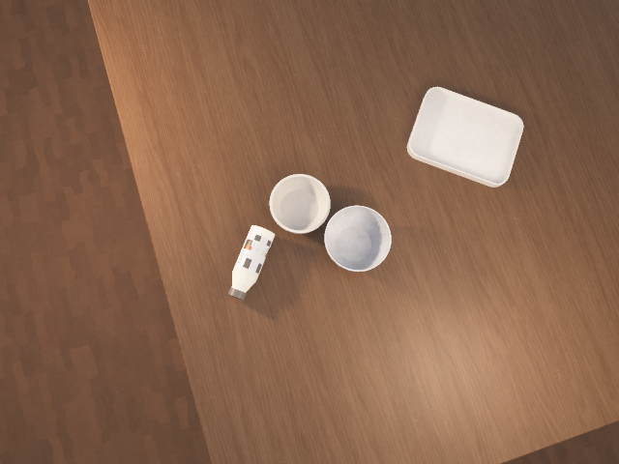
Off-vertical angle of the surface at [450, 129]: 90 deg
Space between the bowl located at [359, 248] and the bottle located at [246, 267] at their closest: 9.1 centimetres
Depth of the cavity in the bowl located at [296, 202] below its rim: 3.4 centimetres
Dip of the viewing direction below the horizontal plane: 78 deg
